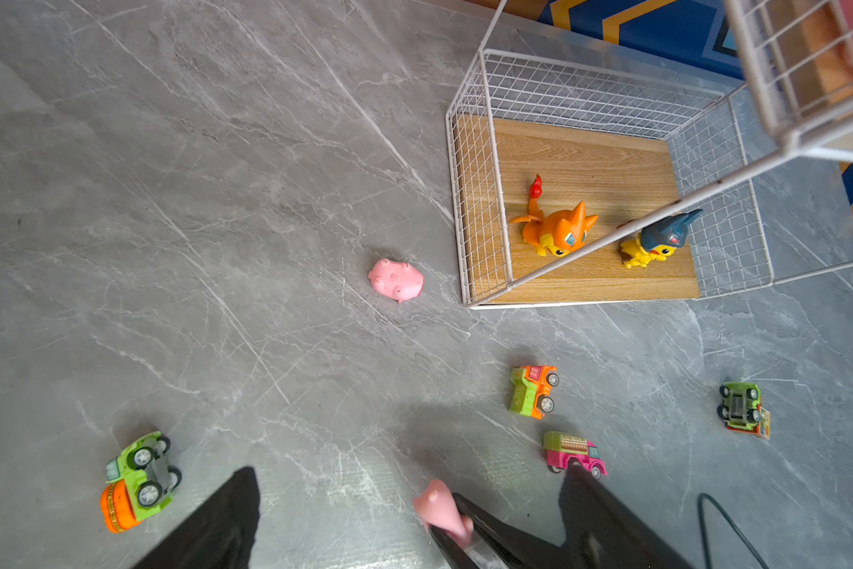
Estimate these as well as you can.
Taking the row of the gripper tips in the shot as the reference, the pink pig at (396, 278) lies above it.
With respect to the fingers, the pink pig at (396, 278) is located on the left.
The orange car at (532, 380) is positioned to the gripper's right.
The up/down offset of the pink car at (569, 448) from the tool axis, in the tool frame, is 16.2 cm down.
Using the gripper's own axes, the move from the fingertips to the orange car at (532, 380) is 11.2 cm right, 11.3 cm down and 17.6 cm forward.
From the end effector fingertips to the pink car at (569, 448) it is 26.1 cm.
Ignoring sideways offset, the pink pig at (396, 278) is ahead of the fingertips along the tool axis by 19.9 cm.
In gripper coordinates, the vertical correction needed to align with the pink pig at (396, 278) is 2.8 cm down.
